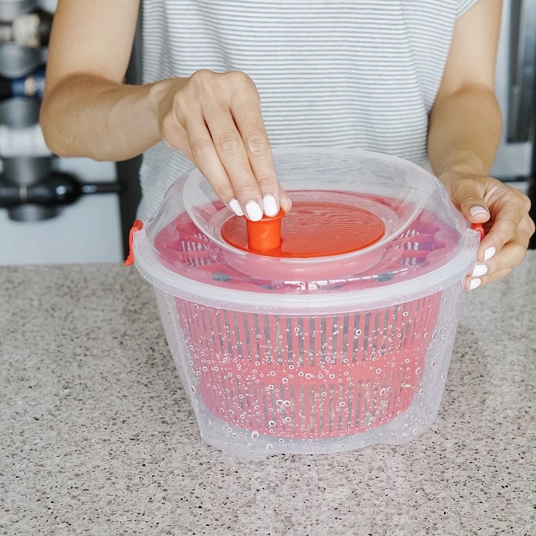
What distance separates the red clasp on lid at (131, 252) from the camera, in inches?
about 30.8 inches

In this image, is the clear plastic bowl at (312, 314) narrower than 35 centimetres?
yes

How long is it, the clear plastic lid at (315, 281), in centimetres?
about 24.7 centimetres

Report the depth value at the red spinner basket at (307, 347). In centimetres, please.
about 72.1 centimetres

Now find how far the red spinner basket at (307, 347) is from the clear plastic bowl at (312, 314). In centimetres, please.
about 3.2 centimetres

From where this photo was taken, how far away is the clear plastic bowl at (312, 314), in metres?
about 0.699 metres

